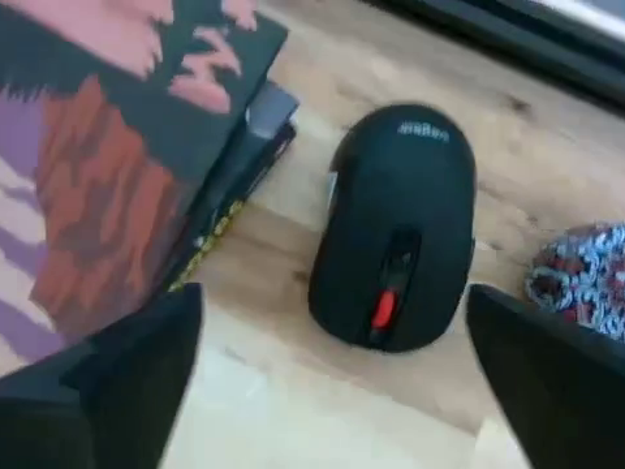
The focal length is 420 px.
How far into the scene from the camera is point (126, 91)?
16.0 centimetres

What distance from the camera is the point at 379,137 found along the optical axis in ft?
0.550

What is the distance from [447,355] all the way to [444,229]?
0.066 metres

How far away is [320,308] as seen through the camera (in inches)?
6.85

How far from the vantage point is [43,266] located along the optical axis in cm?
16.0

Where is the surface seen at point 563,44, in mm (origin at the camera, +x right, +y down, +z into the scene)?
(106, -80, 179)

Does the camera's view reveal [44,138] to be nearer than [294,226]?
Yes

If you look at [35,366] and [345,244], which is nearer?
[35,366]

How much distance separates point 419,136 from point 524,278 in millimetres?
85

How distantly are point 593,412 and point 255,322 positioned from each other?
0.474 feet

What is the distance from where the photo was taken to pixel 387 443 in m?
0.193

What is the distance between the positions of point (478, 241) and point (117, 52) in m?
0.170

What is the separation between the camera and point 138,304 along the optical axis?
16.1 centimetres

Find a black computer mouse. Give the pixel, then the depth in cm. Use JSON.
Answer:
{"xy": [392, 226], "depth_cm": 16.1}

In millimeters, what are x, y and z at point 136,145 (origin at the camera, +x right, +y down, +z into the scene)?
(-68, -34, 161)

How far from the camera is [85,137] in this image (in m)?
0.160

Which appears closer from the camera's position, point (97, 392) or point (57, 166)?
point (97, 392)

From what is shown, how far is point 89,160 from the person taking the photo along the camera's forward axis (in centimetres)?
16.0
